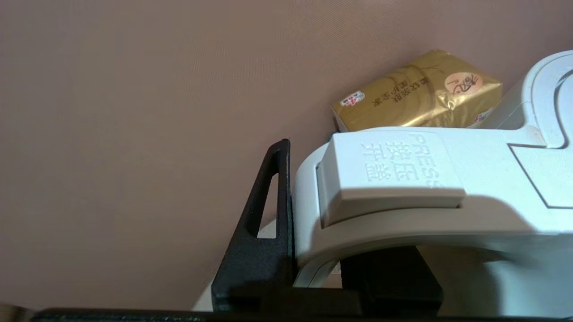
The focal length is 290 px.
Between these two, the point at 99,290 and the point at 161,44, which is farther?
the point at 99,290

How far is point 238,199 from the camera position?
1.438 feet

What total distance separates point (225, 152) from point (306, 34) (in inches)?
6.64

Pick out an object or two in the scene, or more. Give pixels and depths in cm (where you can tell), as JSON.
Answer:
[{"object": "release button", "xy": [385, 175]}, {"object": "gold packet", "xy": [416, 95], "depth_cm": 28.0}]

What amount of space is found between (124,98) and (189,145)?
3.36 inches

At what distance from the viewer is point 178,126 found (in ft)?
1.065

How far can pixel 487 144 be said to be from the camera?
0.276ft

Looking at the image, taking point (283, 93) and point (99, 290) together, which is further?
point (99, 290)

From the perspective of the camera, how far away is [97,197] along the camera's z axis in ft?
1.171

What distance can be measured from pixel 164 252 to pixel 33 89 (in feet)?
0.978

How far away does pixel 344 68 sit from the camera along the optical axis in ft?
1.116

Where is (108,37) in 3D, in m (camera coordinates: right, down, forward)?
(-0.154, -0.110, 0.248)

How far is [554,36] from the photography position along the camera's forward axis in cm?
40.6

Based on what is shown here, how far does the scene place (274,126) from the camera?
0.366 m

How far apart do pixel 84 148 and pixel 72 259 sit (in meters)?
0.210

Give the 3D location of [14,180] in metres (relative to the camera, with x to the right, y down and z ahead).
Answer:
(-0.292, 0.015, 0.310)

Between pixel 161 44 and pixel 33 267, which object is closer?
pixel 161 44

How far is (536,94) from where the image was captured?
98 mm
